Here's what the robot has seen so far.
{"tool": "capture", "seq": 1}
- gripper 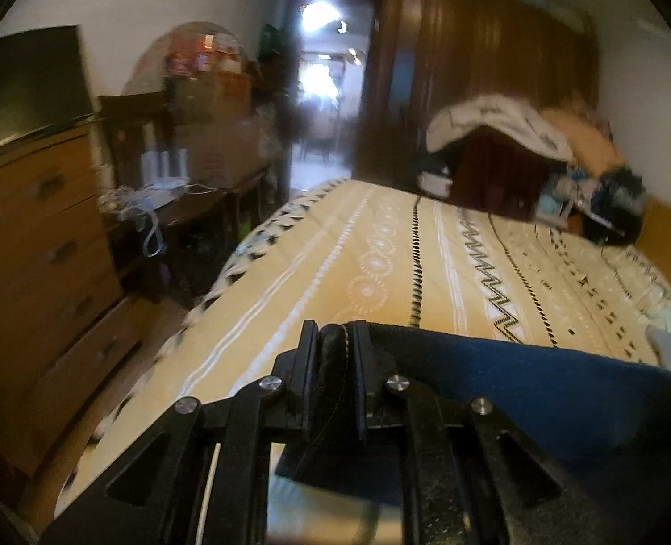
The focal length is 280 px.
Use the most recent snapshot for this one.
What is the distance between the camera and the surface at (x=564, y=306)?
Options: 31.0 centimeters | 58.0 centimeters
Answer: 58.0 centimeters
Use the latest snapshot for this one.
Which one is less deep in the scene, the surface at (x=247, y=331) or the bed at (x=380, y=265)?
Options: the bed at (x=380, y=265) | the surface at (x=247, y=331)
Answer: the surface at (x=247, y=331)
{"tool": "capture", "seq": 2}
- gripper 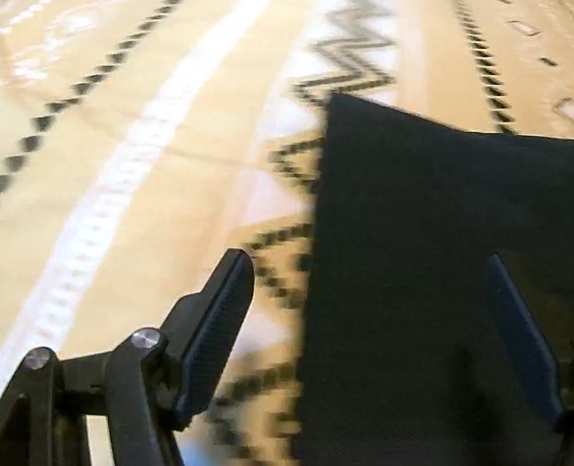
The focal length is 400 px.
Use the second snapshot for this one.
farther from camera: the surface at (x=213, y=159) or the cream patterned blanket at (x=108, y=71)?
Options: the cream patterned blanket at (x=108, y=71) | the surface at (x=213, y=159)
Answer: the cream patterned blanket at (x=108, y=71)
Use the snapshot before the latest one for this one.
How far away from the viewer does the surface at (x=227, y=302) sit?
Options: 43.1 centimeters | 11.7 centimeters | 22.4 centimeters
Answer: 43.1 centimeters
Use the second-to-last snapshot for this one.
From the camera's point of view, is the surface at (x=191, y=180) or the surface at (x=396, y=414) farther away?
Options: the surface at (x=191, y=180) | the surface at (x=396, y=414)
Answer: the surface at (x=191, y=180)
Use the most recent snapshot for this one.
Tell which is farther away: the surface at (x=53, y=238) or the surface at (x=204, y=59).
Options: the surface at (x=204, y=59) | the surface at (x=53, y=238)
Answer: the surface at (x=204, y=59)
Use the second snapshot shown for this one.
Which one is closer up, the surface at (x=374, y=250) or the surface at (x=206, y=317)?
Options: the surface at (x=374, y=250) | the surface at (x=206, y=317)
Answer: the surface at (x=206, y=317)
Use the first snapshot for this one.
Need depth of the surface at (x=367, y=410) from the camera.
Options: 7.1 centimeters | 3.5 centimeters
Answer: 7.1 centimeters
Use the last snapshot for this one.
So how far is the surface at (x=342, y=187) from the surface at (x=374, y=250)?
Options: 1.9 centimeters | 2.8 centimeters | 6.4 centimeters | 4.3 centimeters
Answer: 4.3 centimeters
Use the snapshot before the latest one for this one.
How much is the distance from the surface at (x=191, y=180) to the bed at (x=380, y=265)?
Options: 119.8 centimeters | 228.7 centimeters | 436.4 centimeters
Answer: 119.8 centimeters
